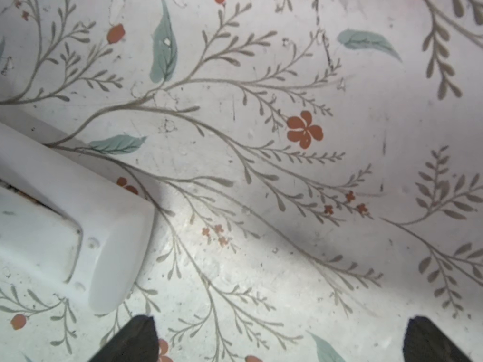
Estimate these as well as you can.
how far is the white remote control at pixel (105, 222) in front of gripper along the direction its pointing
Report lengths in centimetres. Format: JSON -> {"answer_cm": 3.9}
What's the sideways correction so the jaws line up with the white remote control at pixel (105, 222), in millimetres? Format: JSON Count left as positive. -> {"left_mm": 68}
